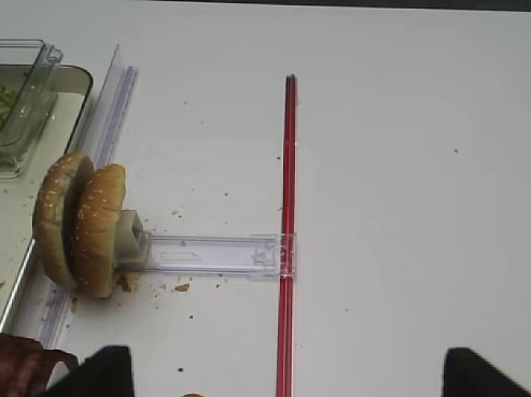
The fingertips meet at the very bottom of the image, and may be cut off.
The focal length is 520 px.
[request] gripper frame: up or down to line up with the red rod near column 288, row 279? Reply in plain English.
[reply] The gripper should go down.
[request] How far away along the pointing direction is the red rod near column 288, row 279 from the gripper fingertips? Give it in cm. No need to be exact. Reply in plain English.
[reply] The red rod near column 288, row 279: 26 centimeters.
